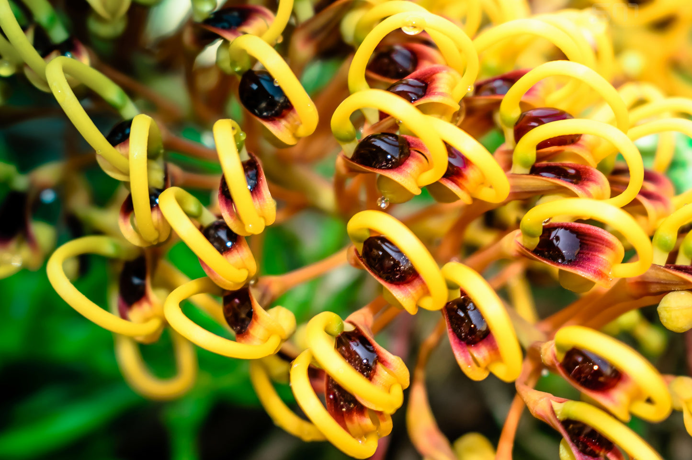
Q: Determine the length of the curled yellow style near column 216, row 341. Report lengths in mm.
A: Roughly 14 mm at its longest.
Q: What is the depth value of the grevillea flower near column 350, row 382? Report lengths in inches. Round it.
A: The depth is 3 in.
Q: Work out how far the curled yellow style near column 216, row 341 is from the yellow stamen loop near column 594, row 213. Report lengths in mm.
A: Straight line: 42 mm.
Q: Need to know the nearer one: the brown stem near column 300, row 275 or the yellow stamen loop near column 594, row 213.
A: It's the yellow stamen loop.
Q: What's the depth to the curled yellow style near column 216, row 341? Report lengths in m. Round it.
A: 0.09 m from the camera.
